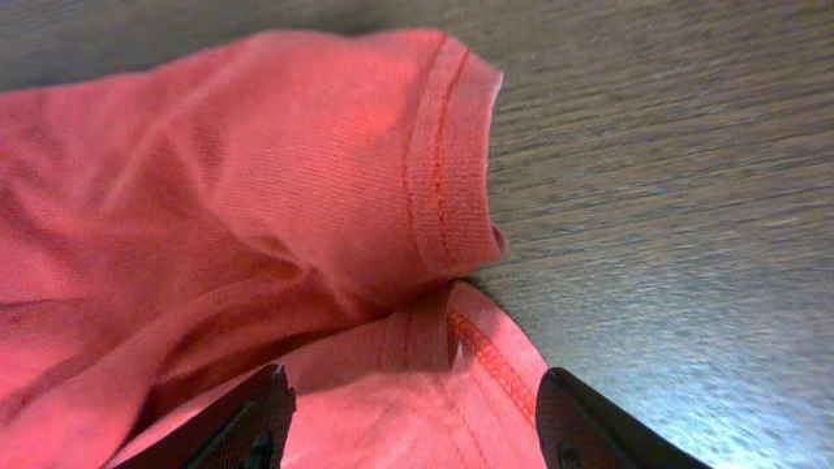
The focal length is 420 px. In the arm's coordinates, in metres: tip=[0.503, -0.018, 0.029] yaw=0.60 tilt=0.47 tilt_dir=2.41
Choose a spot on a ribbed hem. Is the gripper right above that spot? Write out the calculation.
Ribbed hem: pixel (435, 210)
Where the gripper would land: (422, 361)
Error right in the picture: about 0.004 m
Error up in the picture: about 0.042 m
Picture right, in the arm's axes = (cos(yaw), sin(yaw)) = (cos(0.60), sin(0.60)) = (0.825, 0.565)
Picture up, in the arm's axes = (-sin(yaw), cos(yaw)) = (-0.565, 0.825)
Move = error right * picture right + error up * picture up = 0.004 * (0.825, 0.565) + 0.042 * (-0.565, 0.825) = (-0.020, 0.037) m
New position = tip + move = (0.503, -0.018) + (-0.020, 0.037) = (0.483, 0.019) m
Length of the move = sqrt((-0.020)^2 + 0.037^2) = 0.042 m
Lined up (within 0.02 m)? 0.042 >= 0.02, so no
